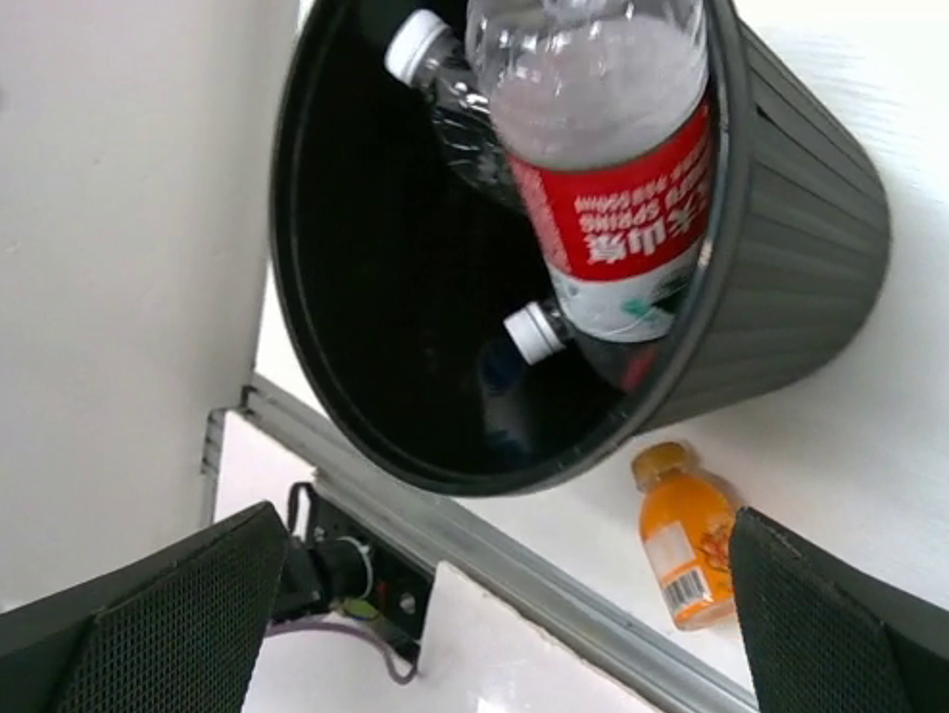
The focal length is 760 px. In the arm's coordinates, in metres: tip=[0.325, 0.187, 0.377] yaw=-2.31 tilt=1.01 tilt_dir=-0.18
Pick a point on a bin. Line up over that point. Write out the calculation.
Bin: pixel (805, 248)
Going straight down, the gripper lands at: (937, 421)
Gap right in the picture ≈ -0.015 m
Gap up in the picture ≈ 0.077 m
Picture right, in the arm's axes = (cos(yaw), sin(yaw)) = (cos(-2.31), sin(-2.31)) = (-0.674, -0.739)
Picture up, in the arm's axes = (-sin(yaw), cos(yaw)) = (0.739, -0.674)
Move = gap right × picture right + gap up × picture up = -0.015 × (-0.674, -0.739) + 0.077 × (0.739, -0.674) = (0.067, -0.041) m
Target = tip + move = (0.325, 0.187) + (0.067, -0.041) = (0.392, 0.146) m
Distance to move = √(0.067² + (-0.041)²) = 0.079 m
Lined up before moving (within 0.02 m)? 0.079 ≥ 0.02, so no
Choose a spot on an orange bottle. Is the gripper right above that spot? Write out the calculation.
Orange bottle: pixel (684, 537)
Going straight down, the gripper lands at: (937, 421)
Gap right in the picture ≈ -0.127 m
Gap up in the picture ≈ -0.076 m
Picture right, in the arm's axes = (cos(yaw), sin(yaw)) = (cos(-2.31), sin(-2.31)) = (-0.674, -0.739)
Picture up, in the arm's axes = (-sin(yaw), cos(yaw)) = (0.739, -0.674)
Move = gap right × picture right + gap up × picture up = -0.127 × (-0.674, -0.739) + (-0.076) × (0.739, -0.674) = (0.029, 0.145) m
Target = tip + move = (0.325, 0.187) + (0.029, 0.145) = (0.354, 0.332) m
Distance to move = √(0.029² + 0.145²) = 0.148 m
Lined up (within 0.02 m)? 0.148 ≥ 0.02, so no
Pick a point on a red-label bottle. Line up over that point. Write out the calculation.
Red-label bottle: pixel (604, 173)
Going straight down, the gripper lands at: (937, 421)
Gap right in the picture ≈ -0.027 m
Gap up in the picture ≈ 0.085 m
Picture right, in the arm's axes = (cos(yaw), sin(yaw)) = (cos(-2.31), sin(-2.31)) = (-0.674, -0.739)
Picture up, in the arm's axes = (-sin(yaw), cos(yaw)) = (0.739, -0.674)
Move = gap right × picture right + gap up × picture up = -0.027 × (-0.674, -0.739) + 0.085 × (0.739, -0.674) = (0.081, -0.037) m
Target = tip + move = (0.325, 0.187) + (0.081, -0.037) = (0.406, 0.150) m
Distance to move = √(0.081² + (-0.037)²) = 0.089 m
Lined up before moving (within 0.02 m)? 0.089 ≥ 0.02, so no
